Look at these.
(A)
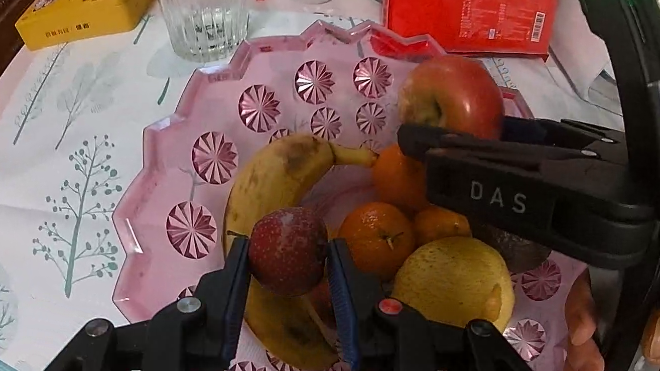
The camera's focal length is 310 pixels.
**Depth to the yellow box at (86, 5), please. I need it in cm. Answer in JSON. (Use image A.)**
{"result_cm": 25.7}

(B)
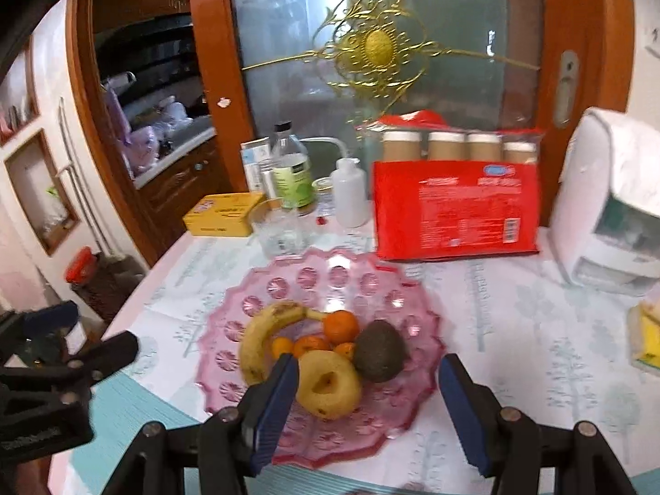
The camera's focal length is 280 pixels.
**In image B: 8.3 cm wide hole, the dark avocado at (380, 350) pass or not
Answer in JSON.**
{"result": true}

